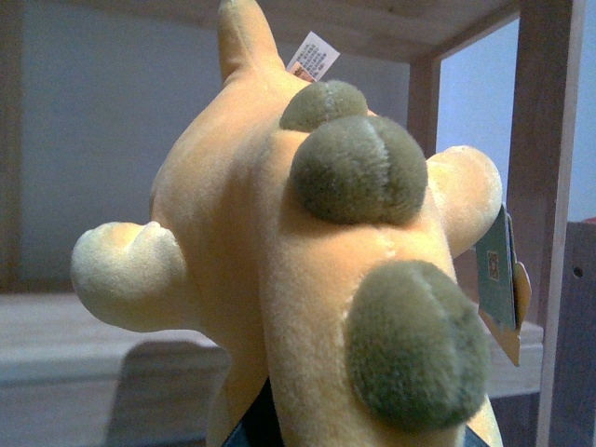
Depth of the plush at <307, 269> from the viewer? Reply in plain English.

It's 5.9cm away.

